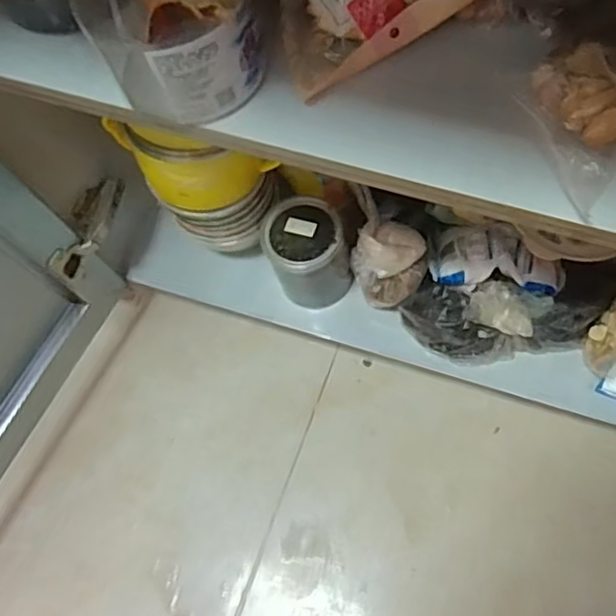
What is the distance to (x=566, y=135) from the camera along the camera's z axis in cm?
37.2

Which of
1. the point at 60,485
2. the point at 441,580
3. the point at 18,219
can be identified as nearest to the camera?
the point at 18,219

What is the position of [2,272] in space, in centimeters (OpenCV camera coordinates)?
(-27.1, -3.9, 64.4)

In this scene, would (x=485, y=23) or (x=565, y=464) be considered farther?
(x=565, y=464)

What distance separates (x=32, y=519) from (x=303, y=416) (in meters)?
0.301

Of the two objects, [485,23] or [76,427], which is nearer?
[485,23]

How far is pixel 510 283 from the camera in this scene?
64.4cm

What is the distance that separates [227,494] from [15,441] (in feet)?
0.713

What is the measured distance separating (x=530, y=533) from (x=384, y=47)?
53.3cm

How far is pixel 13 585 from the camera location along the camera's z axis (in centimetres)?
75.0

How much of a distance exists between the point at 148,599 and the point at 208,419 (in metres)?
0.182

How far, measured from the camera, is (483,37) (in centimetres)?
42.2

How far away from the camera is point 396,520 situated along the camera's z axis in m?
0.715

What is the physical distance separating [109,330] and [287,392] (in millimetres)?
233

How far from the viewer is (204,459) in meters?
0.763

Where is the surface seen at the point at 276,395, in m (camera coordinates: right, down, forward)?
(-0.027, 0.096, 0.783)

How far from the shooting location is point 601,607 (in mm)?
655

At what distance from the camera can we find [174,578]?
2.387 feet

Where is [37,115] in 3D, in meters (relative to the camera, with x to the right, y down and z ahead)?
(-0.235, -0.179, 0.608)

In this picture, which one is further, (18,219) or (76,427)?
(76,427)

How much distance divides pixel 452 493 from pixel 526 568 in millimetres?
105

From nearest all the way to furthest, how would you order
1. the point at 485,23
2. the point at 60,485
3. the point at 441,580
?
the point at 485,23 < the point at 441,580 < the point at 60,485

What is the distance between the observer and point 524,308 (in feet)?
2.052
